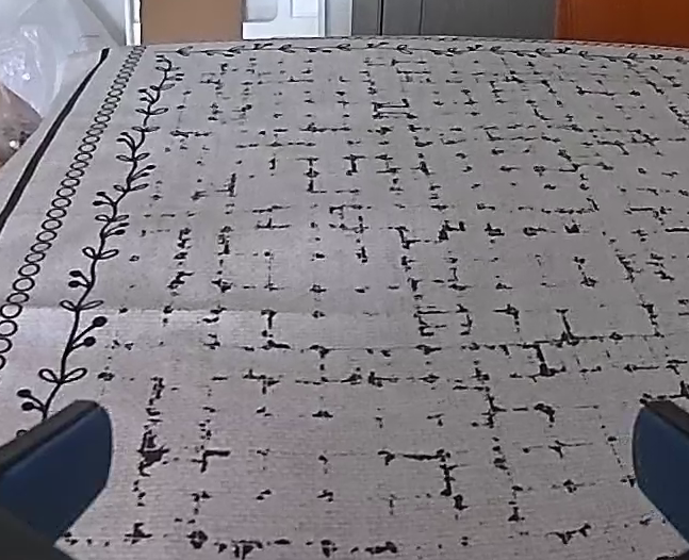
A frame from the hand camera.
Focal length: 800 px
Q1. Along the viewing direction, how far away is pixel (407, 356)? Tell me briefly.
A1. Judging by eye, pixel (407, 356) is 33.3 cm from the camera.

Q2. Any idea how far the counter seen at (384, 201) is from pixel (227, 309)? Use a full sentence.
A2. As the crow flies, the counter seen at (384, 201) to pixel (227, 309) is 11.4 cm.

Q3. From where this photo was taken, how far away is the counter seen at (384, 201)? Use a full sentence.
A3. In camera coordinates, the counter seen at (384, 201) has a depth of 41.9 cm.

